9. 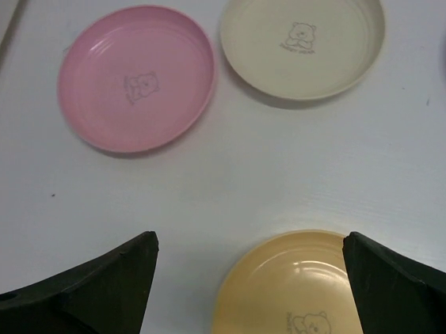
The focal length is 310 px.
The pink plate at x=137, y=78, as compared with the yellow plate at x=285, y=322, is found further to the left in the image.
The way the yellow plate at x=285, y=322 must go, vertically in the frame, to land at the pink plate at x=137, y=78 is up.
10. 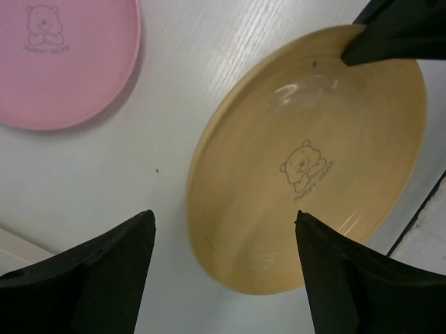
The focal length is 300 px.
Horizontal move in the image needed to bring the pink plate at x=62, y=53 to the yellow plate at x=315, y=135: right.
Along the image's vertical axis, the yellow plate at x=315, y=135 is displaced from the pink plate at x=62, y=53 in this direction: down.
